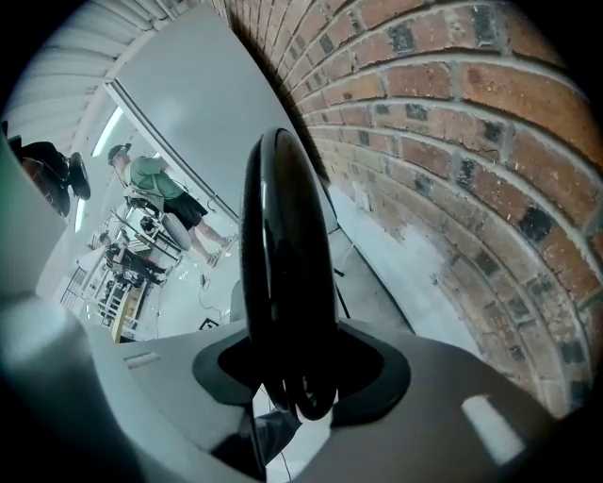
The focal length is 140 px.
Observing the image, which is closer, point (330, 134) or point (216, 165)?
point (330, 134)

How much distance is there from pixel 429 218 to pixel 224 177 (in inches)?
30.23

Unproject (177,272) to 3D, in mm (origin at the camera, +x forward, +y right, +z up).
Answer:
(2180, -2371, -507)

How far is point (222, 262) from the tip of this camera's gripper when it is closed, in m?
1.736

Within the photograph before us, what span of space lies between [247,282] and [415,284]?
54.9cm

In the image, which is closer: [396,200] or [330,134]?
[396,200]

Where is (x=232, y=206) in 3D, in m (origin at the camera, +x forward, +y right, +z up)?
(0.694, -0.369, 0.208)

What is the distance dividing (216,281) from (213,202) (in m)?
1.101

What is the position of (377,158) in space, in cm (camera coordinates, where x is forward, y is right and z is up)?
(29.0, 18.2, 21.2)

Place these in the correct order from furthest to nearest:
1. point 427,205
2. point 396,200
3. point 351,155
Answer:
point 351,155
point 396,200
point 427,205

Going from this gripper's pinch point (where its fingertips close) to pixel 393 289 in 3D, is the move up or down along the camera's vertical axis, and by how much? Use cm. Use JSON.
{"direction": "down", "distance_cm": 16.2}

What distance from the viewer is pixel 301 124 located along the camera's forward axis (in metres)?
0.604

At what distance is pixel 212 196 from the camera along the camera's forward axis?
0.624 m

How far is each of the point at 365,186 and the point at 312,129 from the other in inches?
14.38

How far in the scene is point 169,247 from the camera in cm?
246.8

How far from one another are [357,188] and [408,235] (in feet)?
0.848

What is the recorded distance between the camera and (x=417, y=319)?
47.9 centimetres

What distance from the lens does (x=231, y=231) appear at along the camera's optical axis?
75.07 inches

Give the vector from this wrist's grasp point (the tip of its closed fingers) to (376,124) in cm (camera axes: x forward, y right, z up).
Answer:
(11.2, 15.8, 29.8)

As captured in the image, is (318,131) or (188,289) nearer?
(318,131)

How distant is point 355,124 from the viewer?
0.273 meters

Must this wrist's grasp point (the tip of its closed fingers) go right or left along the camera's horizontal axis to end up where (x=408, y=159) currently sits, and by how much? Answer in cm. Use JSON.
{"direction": "right", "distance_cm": 20.6}

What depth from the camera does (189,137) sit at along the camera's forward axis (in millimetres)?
417

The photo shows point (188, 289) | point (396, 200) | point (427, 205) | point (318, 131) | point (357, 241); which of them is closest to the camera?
point (427, 205)

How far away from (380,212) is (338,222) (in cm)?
54.2

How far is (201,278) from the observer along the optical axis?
1.600 meters

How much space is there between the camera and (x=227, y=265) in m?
1.479
